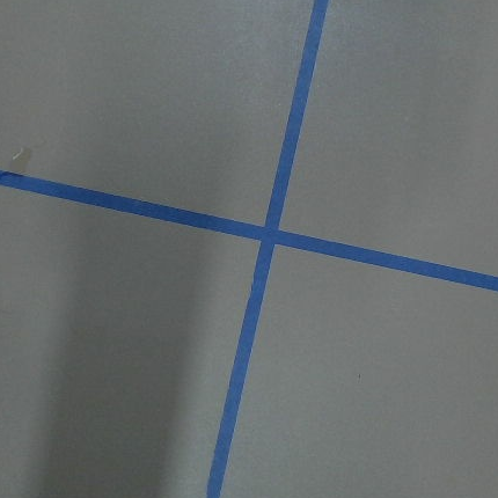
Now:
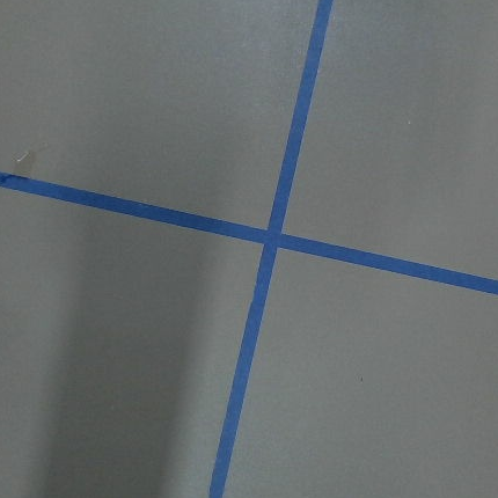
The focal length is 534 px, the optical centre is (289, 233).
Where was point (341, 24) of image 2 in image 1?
[337, 20]
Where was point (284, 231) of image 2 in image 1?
[281, 227]
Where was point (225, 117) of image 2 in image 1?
[221, 113]
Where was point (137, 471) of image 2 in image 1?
[134, 470]
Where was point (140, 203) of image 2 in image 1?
[137, 200]
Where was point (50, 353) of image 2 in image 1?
[47, 351]
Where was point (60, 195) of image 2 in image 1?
[56, 192]
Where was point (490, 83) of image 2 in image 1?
[488, 78]
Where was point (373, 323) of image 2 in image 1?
[371, 320]
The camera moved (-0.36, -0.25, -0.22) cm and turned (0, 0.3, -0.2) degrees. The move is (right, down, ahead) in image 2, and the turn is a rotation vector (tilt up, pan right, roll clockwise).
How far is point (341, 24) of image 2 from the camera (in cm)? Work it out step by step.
Same point in image 1: (337, 20)
Lens distortion: small
Corrected for the turn = (337, 20) rotated by (0, -0.3, 0.2) degrees = (335, 20)
Disparity in x = 335 − 341 = -6 px, too small to triangulate
Depth by eye ≈ 39.1 cm
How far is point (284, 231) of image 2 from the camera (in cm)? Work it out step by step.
Same point in image 1: (281, 227)
Lens distortion: small
Corrected for the turn = (281, 227) rotated by (0, -0.3, 0.2) degrees = (278, 227)
Disparity in x = 278 − 284 = -6 px, too small to triangulate
Depth by eye ≈ 38.3 cm
